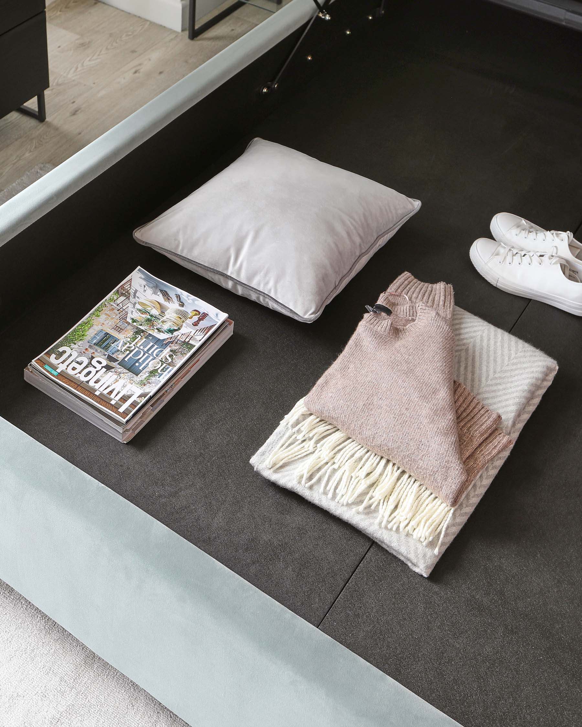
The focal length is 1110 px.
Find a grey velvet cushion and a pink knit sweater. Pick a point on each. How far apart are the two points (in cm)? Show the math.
Grey velvet cushion: pixel (280, 228), depth ≈ 189.8 cm
Pink knit sweater: pixel (409, 393), depth ≈ 172.6 cm
Gap across the image ≈ 34.3 cm
Depth gap = 189.8 - 172.6 = 17.2 cm
Straight-line distance = √(gap across the image² + depth gap²) = √(34.3² + 17.2²) = 38.4 cm
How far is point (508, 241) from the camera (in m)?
2.102
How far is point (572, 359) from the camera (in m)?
1.952
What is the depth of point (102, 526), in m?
1.538
